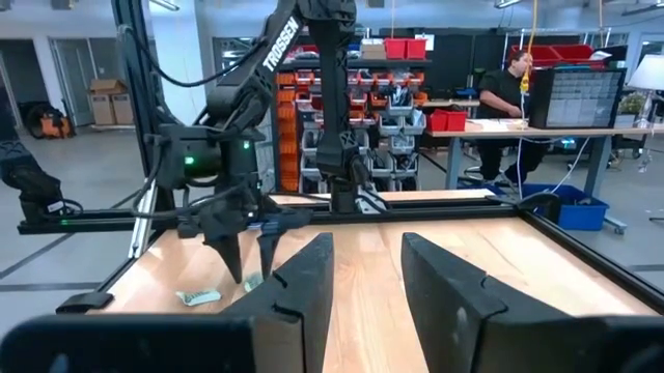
State how much farther from the camera the spot at pixel (396, 195) is than the spot at pixel (243, 93).
[1] 0.37 meters
[2] 0.63 meters
-> [1] 0.37 meters
What is the distance between the camera and the spot at pixel (397, 168)?
[1] 2.30 meters
[2] 1.07 meters
-> [1] 2.30 meters
Is the separation between the spot at pixel (546, 51) and the camera under 6 meters?
[1] Yes
[2] No
-> [1] Yes
Can you tell me which is farther away, the spot at pixel (187, 32) or the spot at pixel (230, 160)?
[1] the spot at pixel (187, 32)
[2] the spot at pixel (230, 160)
-> [1] the spot at pixel (187, 32)
Roughly how far is the spot at pixel (442, 123) from the spot at pixel (187, 32) in the actual scene?
[1] 1.29 meters
[2] 0.72 meters
[3] 4.11 meters
[4] 2.30 meters
-> [3] 4.11 meters
What is the depth value of the spot at pixel (442, 123)?
[1] 2.17 meters
[2] 3.23 meters
-> [1] 2.17 meters
Length of the straight line joining the spot at pixel (243, 93) and the spot at pixel (397, 168)?
[1] 1.95 meters
[2] 0.92 meters
-> [1] 1.95 meters
